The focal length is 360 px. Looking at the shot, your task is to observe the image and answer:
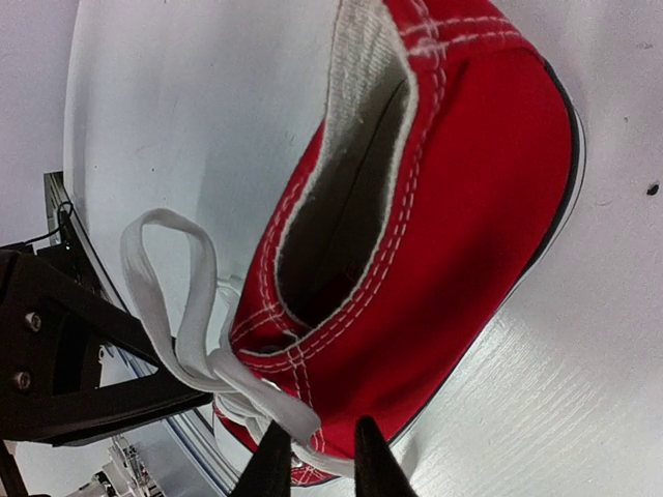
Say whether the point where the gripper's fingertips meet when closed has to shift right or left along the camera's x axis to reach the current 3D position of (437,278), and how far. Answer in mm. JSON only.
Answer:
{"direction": "right", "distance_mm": 24}

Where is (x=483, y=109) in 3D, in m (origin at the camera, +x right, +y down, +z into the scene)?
(0.027, -0.024, 0.054)

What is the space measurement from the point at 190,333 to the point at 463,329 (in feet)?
0.270

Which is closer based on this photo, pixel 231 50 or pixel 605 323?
pixel 605 323

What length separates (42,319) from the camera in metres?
0.098

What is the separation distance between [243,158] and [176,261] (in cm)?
11.8

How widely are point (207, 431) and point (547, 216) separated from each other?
0.338 meters

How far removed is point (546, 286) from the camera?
10.0 cm

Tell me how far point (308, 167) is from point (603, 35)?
97 mm

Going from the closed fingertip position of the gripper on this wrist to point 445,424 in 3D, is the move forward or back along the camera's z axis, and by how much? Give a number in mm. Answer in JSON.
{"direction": "forward", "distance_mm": 43}

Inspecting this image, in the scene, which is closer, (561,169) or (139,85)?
(561,169)

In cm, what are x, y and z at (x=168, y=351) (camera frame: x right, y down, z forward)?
(-4.9, 3.2, 10.3)

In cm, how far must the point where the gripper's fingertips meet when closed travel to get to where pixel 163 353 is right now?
5.7

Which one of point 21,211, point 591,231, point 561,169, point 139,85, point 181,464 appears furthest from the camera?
point 21,211

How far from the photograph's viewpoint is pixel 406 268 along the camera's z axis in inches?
3.12

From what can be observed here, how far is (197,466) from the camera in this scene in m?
0.332

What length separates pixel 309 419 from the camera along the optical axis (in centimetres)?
8.9

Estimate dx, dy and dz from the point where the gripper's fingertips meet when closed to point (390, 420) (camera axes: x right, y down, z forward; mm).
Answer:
(19, 5, 13)

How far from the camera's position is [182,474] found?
0.418 meters

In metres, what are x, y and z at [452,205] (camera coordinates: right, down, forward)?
(0.026, -0.009, 0.068)

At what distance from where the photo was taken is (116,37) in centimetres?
26.7

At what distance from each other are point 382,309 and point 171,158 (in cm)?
20.3

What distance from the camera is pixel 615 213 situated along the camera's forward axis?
0.267 ft

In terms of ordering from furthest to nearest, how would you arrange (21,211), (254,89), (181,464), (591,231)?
(21,211) > (181,464) > (254,89) > (591,231)

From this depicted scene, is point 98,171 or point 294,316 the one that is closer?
point 294,316

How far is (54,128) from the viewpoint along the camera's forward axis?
18.12 inches

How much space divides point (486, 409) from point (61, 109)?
0.665m
